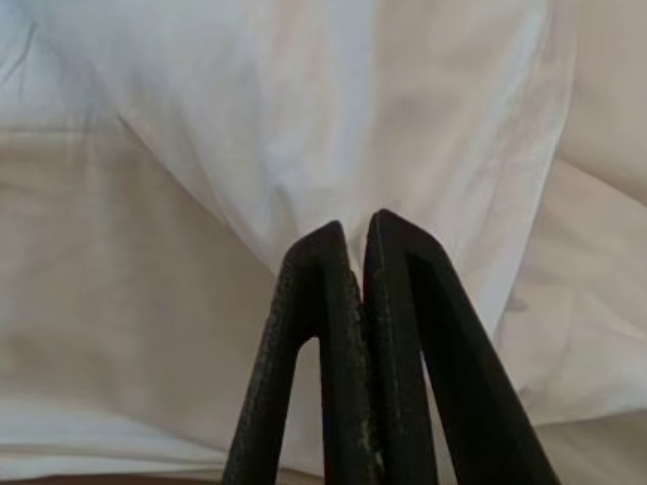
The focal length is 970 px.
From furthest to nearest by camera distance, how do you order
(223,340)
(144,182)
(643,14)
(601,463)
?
(223,340) > (144,182) > (643,14) > (601,463)

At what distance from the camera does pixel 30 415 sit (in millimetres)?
557

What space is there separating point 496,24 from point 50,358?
315 mm

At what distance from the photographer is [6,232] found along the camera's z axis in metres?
0.472

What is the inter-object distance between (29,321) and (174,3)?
0.778 feet

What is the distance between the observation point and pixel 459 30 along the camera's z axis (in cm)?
32.5

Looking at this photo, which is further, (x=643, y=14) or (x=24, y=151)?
(x=24, y=151)

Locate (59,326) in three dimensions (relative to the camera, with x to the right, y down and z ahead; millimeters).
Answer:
(-138, 44, 505)

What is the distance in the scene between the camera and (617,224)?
34.6 centimetres

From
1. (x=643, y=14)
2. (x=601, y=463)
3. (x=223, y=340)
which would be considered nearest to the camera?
(x=601, y=463)

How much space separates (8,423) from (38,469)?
0.033 meters

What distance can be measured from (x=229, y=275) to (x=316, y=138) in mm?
175

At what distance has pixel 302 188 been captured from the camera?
30.5 centimetres

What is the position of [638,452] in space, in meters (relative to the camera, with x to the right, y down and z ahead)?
(0.107, 0.072, 0.334)

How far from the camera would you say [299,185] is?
1.002ft

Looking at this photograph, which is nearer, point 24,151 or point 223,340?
point 24,151

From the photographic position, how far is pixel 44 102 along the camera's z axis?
0.435 metres

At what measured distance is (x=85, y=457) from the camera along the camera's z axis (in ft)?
1.843

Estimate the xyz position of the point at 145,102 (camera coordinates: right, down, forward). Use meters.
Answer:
(-0.063, -0.049, 0.344)

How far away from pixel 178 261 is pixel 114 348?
0.239 ft

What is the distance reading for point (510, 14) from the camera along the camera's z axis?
1.069 feet

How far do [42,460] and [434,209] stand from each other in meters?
0.355
